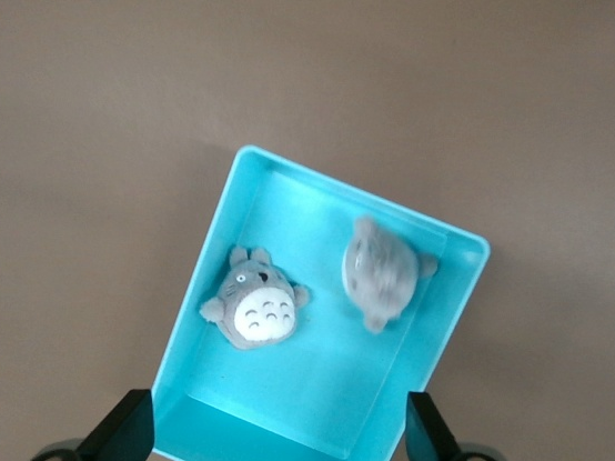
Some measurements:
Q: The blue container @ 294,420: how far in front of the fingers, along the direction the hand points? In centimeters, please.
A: 35
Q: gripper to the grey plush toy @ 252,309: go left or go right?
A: left
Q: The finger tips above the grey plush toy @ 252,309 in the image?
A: no
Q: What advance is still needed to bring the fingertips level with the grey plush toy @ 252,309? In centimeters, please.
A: 27
